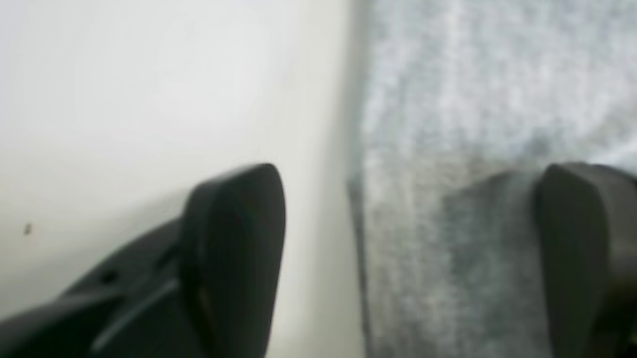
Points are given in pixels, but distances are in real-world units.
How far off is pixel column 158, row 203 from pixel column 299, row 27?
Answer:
approx. 59 millimeters
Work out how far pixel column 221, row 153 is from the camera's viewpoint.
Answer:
approx. 140 millimeters
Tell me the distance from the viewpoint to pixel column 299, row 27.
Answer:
approx. 133 millimeters
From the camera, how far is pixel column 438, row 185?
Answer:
approx. 117 millimeters
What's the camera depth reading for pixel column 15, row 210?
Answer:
approx. 160 millimeters
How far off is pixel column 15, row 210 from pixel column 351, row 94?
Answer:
approx. 99 millimeters
